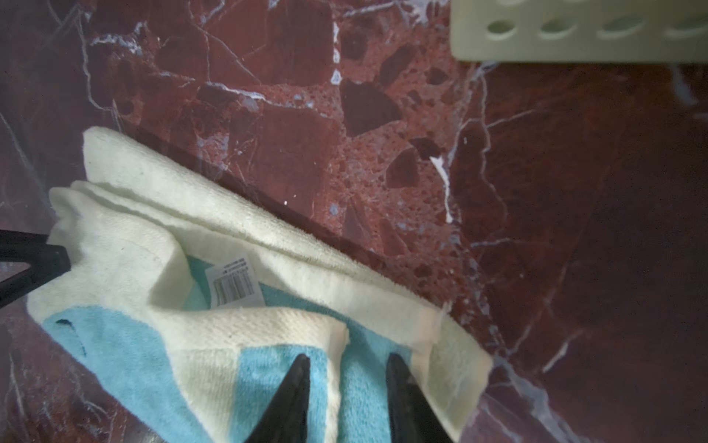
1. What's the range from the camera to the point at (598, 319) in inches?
~3.5 inches
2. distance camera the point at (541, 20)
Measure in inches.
~2.8 inches
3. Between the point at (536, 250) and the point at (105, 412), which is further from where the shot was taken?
the point at (105, 412)
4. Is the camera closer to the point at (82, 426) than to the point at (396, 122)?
no
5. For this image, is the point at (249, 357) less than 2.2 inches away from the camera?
no
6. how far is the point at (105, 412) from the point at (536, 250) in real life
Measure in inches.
~11.4 inches
